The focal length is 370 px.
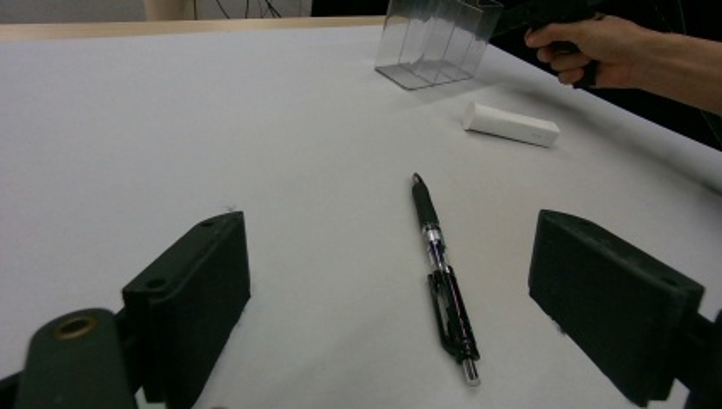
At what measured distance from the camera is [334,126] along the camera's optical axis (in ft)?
1.027

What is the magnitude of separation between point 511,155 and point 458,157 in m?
0.059

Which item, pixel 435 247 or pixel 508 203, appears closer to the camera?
pixel 435 247

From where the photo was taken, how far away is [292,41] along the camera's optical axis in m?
0.437

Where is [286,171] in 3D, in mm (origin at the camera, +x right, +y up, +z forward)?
(-51, 23, 255)

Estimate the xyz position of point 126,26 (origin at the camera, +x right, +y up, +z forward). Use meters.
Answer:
(-0.270, 0.206, 0.423)

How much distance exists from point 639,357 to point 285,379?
0.417 feet

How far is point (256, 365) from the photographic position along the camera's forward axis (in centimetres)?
15.6

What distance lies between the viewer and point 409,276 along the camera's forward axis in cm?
20.9

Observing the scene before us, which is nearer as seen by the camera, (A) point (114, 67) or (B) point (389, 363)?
(B) point (389, 363)

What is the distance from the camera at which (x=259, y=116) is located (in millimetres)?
300

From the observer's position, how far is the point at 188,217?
0.208 meters

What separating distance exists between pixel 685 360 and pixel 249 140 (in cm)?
26.1

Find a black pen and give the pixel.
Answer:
(438, 263)

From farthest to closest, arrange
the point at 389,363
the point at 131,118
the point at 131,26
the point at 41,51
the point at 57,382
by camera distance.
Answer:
the point at 131,26
the point at 41,51
the point at 131,118
the point at 389,363
the point at 57,382

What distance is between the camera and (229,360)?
0.155 meters

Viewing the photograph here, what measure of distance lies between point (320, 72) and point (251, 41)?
94 millimetres

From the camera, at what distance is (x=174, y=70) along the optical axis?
32.8cm
